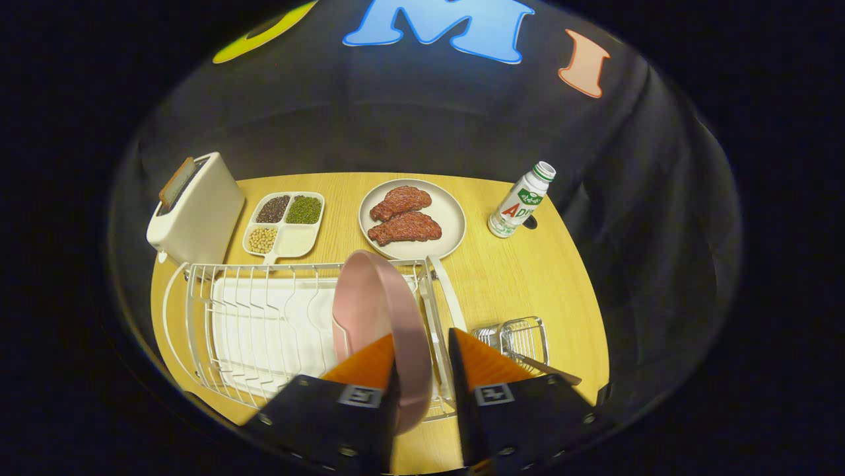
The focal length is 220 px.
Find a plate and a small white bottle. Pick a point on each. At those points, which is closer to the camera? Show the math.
Plate: pixel (444, 210), depth ~ 43.0 cm
Small white bottle: pixel (526, 194), depth ~ 32.3 cm
Comparison: 32.3 < 43.0
Closer: small white bottle
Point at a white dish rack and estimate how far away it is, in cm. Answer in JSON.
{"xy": [259, 319], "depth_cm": 23.7}
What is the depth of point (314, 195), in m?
0.379
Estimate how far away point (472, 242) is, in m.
0.411
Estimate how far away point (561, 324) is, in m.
0.345
